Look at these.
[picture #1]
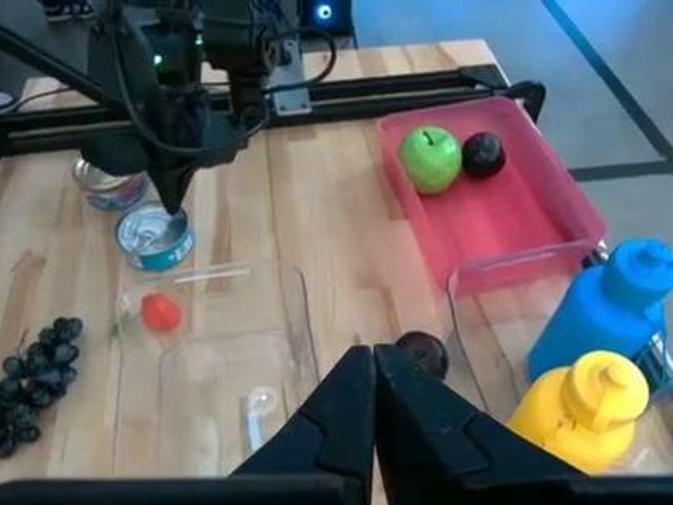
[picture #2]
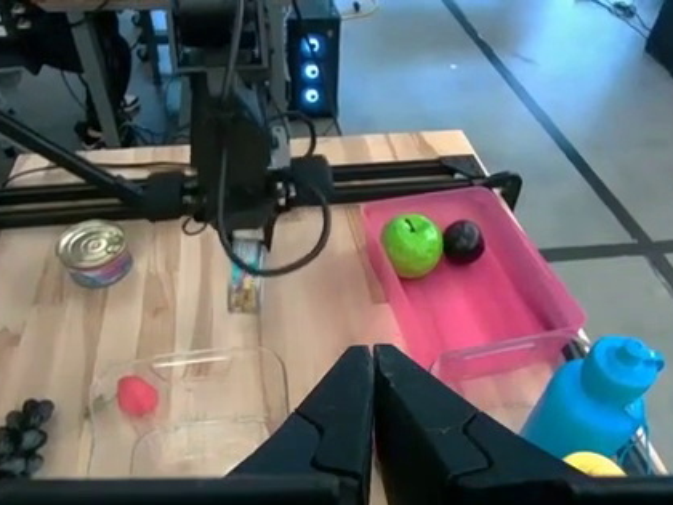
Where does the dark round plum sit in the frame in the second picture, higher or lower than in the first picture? lower
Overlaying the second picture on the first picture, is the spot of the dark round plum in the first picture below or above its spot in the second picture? above
